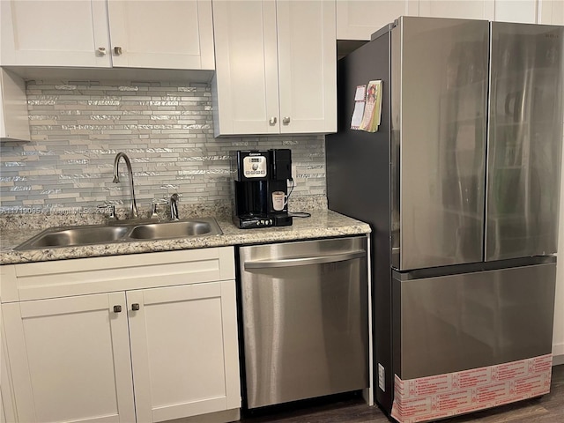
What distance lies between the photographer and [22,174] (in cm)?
215

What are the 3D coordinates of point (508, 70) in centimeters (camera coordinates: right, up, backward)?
(97, 60, -182)

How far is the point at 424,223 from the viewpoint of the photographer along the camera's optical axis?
181 cm

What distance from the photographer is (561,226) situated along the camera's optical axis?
2.16 metres

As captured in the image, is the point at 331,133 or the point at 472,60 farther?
the point at 331,133

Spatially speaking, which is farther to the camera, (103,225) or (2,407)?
(103,225)

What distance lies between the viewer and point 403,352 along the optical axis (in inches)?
73.5

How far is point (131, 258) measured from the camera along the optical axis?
1.75 metres

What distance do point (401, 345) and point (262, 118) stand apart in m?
1.24

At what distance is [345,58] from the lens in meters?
2.15

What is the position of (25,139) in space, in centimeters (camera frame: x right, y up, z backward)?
(-124, 35, -206)

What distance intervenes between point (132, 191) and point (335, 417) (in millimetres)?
1521

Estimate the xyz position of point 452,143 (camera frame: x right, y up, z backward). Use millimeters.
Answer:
(719, 288, -1788)

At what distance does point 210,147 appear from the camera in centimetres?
235

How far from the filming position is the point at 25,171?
2.15 m

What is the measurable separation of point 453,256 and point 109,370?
1551 millimetres

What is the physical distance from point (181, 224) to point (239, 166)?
1.58 feet

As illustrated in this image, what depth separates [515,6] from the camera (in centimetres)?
222

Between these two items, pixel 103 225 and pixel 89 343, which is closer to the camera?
pixel 89 343

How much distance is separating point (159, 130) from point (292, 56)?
2.63ft

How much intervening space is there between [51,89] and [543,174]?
240 centimetres
